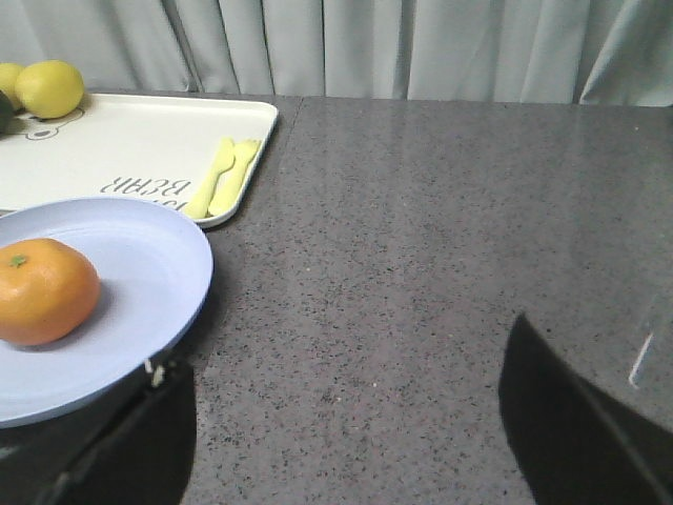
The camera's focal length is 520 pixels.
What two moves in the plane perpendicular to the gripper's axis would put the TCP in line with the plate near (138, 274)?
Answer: 16.2 cm to the left, 10.2 cm down
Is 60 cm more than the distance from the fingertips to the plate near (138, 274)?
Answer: yes
